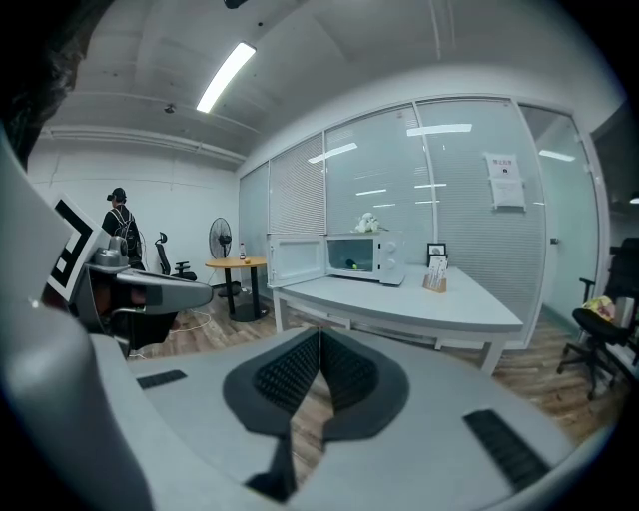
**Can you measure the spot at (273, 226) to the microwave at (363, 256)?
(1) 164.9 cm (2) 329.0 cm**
(1)

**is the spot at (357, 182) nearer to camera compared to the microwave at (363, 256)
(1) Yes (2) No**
(2)

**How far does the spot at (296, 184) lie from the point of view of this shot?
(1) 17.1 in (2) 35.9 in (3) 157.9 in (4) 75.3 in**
(4)

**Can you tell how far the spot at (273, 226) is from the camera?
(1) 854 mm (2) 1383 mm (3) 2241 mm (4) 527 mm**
(3)

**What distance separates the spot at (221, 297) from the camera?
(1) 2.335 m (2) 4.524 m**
(1)

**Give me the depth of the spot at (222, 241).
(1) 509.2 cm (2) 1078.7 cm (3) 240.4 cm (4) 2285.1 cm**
(3)

